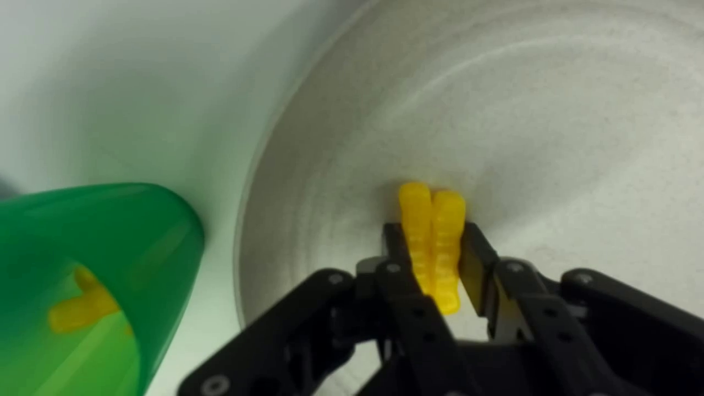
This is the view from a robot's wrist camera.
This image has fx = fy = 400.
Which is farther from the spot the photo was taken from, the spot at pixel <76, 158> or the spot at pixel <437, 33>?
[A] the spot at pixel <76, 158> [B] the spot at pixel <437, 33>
A
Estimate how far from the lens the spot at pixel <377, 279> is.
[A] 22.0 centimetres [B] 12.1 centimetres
B
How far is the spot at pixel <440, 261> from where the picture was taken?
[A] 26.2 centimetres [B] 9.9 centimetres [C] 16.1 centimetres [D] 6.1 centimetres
C
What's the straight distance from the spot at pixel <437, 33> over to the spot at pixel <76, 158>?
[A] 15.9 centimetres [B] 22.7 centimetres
A
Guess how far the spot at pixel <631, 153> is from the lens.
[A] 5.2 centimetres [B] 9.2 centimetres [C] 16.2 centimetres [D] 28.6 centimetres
C
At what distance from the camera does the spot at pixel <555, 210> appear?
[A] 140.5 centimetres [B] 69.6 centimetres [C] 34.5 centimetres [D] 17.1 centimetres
D
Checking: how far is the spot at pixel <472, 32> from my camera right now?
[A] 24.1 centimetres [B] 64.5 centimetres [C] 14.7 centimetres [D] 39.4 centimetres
C
